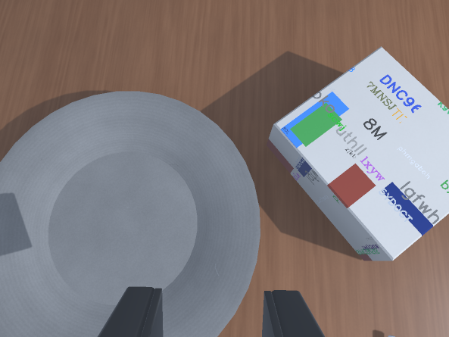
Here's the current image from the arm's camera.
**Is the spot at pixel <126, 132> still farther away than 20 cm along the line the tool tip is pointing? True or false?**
False.

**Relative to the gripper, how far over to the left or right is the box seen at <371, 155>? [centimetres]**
Right by 7.3 cm.

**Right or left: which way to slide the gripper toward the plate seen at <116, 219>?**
Left.

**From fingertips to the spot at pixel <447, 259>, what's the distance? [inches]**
5.9 in.

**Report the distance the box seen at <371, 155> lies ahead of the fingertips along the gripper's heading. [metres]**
0.082 m.

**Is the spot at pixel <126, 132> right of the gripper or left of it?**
Left.

